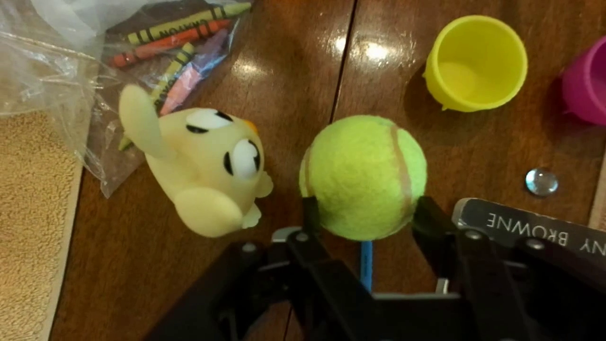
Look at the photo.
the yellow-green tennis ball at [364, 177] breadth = 6 cm
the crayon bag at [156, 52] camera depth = 23 cm
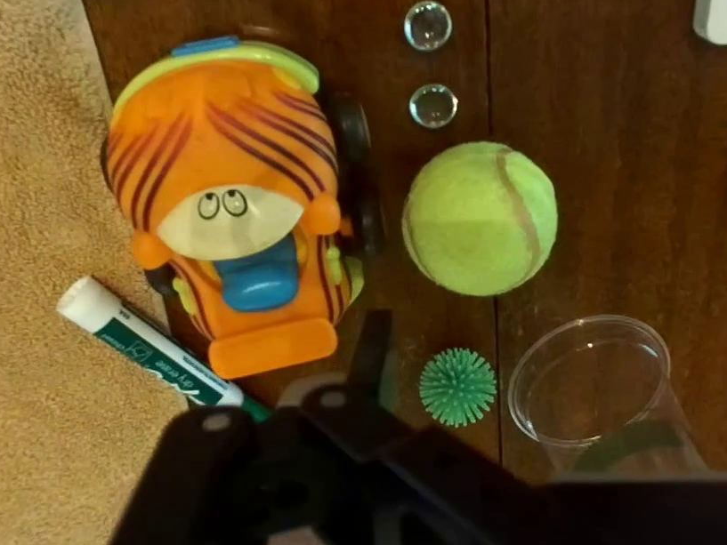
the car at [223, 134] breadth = 10 cm
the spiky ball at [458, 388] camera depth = 32 cm
